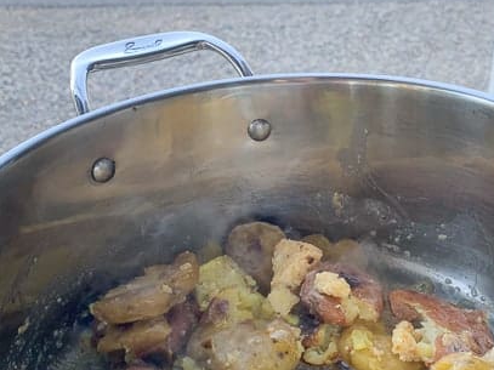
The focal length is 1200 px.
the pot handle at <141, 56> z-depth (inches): 22.0
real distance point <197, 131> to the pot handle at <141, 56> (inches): 2.1
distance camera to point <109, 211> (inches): 23.2
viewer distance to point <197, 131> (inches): 23.3
